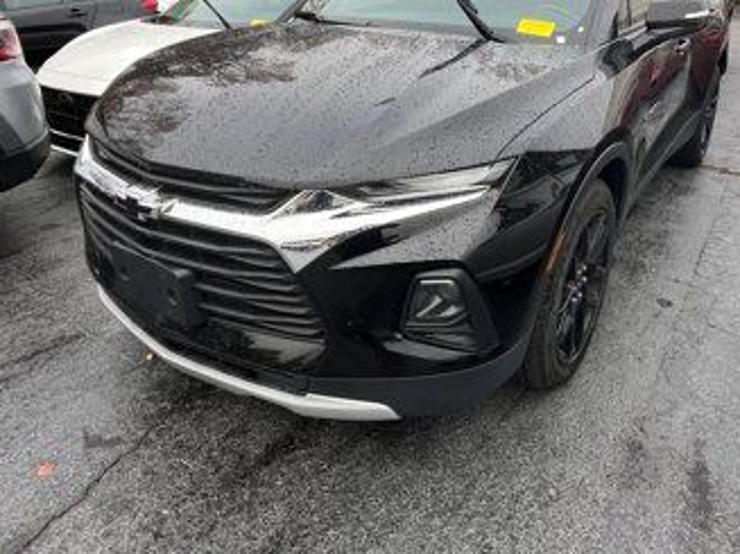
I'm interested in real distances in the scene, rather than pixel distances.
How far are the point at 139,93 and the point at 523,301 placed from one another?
4.95 ft

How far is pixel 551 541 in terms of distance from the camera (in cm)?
190

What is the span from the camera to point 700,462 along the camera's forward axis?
6.96 feet

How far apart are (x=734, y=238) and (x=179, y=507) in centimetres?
337

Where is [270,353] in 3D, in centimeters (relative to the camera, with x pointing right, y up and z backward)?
(-27, -20, -174)

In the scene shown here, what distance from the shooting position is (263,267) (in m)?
1.62

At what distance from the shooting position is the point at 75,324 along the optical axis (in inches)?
115

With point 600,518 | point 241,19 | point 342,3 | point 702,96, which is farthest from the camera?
point 241,19

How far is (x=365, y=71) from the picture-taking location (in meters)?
1.98

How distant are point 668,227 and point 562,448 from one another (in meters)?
2.15

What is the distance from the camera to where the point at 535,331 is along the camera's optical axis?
6.75 ft

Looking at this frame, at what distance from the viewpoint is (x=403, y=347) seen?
1.68 metres

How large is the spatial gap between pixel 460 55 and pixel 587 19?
1.94 feet

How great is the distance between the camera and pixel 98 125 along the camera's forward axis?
208 cm

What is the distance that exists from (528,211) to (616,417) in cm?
105

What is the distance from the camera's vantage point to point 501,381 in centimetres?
183

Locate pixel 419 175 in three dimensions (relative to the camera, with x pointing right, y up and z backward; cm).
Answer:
(14, 28, -156)

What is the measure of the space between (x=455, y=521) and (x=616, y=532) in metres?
0.48

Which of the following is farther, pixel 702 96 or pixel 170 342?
pixel 702 96

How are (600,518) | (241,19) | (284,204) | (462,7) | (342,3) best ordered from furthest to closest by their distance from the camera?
(241,19)
(342,3)
(462,7)
(600,518)
(284,204)

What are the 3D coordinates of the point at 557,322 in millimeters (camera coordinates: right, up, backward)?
(680, -147, -2168)

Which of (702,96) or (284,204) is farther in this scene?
(702,96)

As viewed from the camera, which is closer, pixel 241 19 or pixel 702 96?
pixel 702 96
